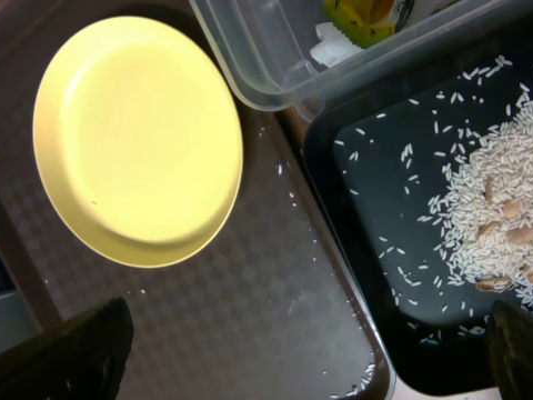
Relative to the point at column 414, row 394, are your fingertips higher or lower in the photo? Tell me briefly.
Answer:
The fingertips are higher in the photo.
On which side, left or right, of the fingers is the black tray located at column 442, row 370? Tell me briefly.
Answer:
Right, as far as I can tell.
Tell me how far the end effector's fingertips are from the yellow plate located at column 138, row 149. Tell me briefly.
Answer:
The fingertips are 24.5 cm from the yellow plate.
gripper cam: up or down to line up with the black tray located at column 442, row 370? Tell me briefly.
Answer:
Down, as the camera sees it.
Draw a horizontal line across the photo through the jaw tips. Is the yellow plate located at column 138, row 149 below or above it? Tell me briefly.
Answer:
The yellow plate located at column 138, row 149 appears above the jaw tips in the photo.
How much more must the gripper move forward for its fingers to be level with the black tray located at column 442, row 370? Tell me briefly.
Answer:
Close to 10.4 cm.
